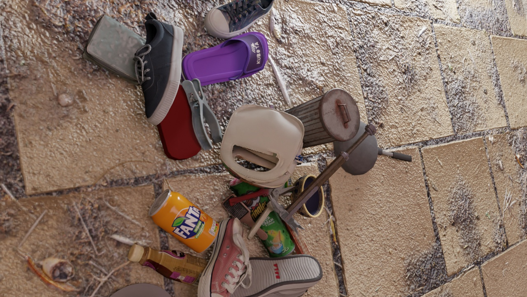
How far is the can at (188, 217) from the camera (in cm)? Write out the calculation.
Edge pixels: (155, 200), (213, 241)
Actual size across the line of sight ≈ 15.4 cm
Size in pixels = √((213 - 155)² + (241 - 200)²) = 71 px
Focal length ≈ 380 px
Depth = focal length · actual size / size in pixels = 380 · 15.4 / 71 = 82.4 cm
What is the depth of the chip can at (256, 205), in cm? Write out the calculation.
Edge pixels: (236, 178), (282, 256)
Actual size across the line of sight ≈ 22.2 cm
Size in pixels = √((282 - 236)² + (256 - 178)²) = 91 px
Depth = focal length · actual size / size in pixels = 380 · 22.2 / 91 = 92.7 cm
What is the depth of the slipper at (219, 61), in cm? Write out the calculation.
Edge pixels: (183, 77), (268, 46)
Actual size across the line of sight ≈ 22.2 cm
Size in pixels = √((268 - 183)² + (77 - 46)²) = 90 px
Depth = focal length · actual size / size in pixels = 380 · 22.2 / 90 = 93.7 cm
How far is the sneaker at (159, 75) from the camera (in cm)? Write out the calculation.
Edge pixels: (160, 21), (154, 125)
Actual size across the line of sight ≈ 21.4 cm
Size in pixels = √((160 - 154)² + (125 - 21)²) = 104 px
Depth = focal length · actual size / size in pixels = 380 · 21.4 / 104 = 78.2 cm
